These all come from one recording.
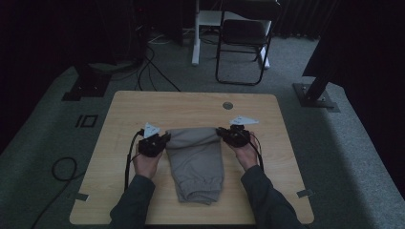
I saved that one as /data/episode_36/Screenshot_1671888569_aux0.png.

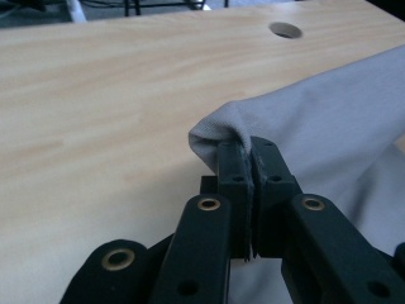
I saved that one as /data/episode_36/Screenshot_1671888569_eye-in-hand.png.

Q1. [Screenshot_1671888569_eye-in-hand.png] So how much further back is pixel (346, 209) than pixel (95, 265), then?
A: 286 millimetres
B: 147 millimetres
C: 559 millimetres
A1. B: 147 millimetres

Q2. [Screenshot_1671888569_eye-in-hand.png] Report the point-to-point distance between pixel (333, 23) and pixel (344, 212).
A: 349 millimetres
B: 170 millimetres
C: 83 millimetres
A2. A: 349 millimetres

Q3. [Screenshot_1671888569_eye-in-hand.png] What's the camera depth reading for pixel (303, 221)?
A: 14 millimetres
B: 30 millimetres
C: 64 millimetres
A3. C: 64 millimetres

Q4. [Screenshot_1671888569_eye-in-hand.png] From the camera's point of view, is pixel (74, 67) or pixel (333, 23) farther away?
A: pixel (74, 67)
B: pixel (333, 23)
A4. B: pixel (333, 23)

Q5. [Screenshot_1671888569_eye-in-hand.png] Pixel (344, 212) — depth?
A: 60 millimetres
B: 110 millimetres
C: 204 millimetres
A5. C: 204 millimetres

